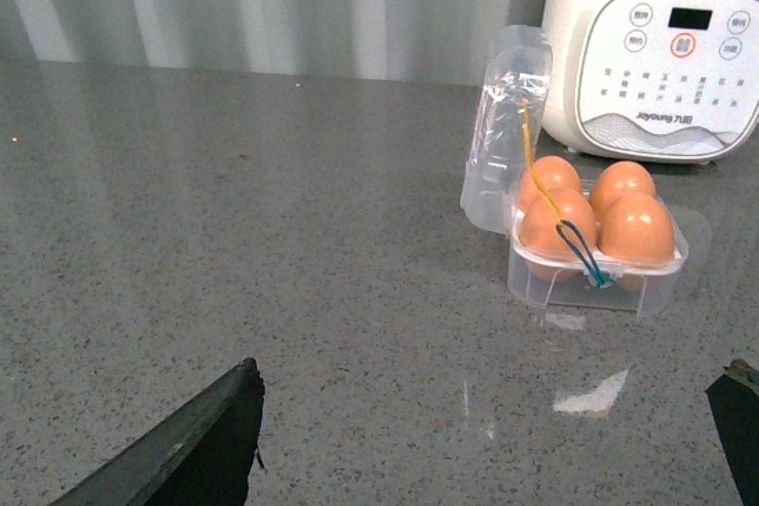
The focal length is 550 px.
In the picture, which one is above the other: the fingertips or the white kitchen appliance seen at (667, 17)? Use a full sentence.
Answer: The white kitchen appliance seen at (667, 17) appears above the fingertips in the picture.
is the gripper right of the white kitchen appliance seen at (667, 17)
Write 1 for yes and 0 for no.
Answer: 0
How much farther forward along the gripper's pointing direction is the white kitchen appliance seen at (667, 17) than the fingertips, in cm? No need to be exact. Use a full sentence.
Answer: The axial distance from the jaws to the white kitchen appliance seen at (667, 17) is 38 centimetres.
